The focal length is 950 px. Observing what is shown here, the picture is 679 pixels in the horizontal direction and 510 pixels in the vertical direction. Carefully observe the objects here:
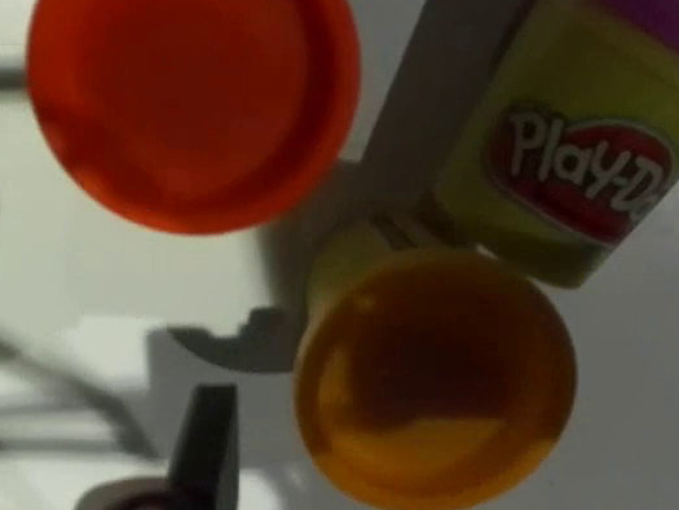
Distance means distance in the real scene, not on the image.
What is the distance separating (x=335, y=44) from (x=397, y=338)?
53 mm

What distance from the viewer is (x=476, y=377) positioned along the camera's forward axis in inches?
6.80

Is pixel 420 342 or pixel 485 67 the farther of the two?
pixel 485 67

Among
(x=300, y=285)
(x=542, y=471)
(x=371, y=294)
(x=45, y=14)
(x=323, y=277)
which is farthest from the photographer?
(x=542, y=471)

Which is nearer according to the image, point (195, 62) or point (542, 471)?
point (195, 62)

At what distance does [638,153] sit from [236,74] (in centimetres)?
7.3

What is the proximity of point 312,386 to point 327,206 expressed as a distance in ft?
0.182

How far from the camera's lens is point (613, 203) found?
0.175 meters

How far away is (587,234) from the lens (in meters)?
0.177

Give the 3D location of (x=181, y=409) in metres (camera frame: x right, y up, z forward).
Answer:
(-0.038, -0.037, 0.225)

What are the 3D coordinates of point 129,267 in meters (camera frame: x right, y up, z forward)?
(-0.047, -0.003, 0.211)

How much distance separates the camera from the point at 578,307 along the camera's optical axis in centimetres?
22.8

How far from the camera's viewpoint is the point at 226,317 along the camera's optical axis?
0.715 ft

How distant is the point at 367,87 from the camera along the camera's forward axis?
20.4 centimetres

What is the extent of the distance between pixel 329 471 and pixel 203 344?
0.059 metres

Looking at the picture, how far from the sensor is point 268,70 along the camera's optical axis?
15.1 cm

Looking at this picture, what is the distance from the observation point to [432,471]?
0.176 metres

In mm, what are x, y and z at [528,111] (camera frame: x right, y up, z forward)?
(34, 26, 173)

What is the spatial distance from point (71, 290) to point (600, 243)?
114mm

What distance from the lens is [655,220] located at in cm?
22.2

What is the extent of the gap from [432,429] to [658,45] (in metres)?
0.077

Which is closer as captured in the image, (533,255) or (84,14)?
(84,14)

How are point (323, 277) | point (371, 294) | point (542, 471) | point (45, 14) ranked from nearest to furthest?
1. point (45, 14)
2. point (371, 294)
3. point (323, 277)
4. point (542, 471)
